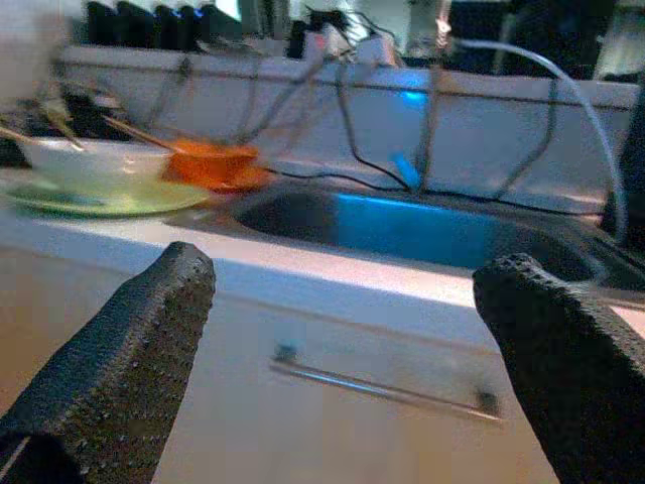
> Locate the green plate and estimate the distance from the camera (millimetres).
(x=111, y=201), 488 mm
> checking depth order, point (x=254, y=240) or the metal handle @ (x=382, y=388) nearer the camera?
metal handle @ (x=382, y=388)
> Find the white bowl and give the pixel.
(x=97, y=162)
